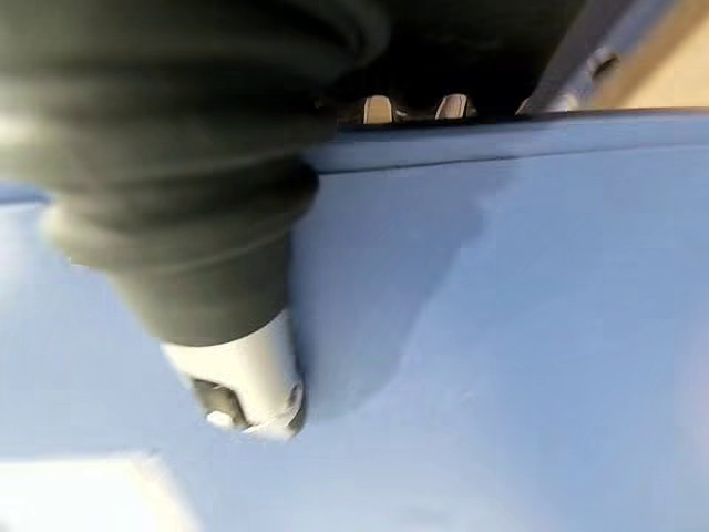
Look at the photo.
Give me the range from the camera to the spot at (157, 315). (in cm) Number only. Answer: 8.1
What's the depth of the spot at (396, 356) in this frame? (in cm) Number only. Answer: 11.1
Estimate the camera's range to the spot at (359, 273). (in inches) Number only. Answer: 4.0
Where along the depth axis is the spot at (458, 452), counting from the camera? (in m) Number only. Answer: 0.129
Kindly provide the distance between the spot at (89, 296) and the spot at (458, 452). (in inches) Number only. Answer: 5.2
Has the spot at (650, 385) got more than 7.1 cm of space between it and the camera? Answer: yes
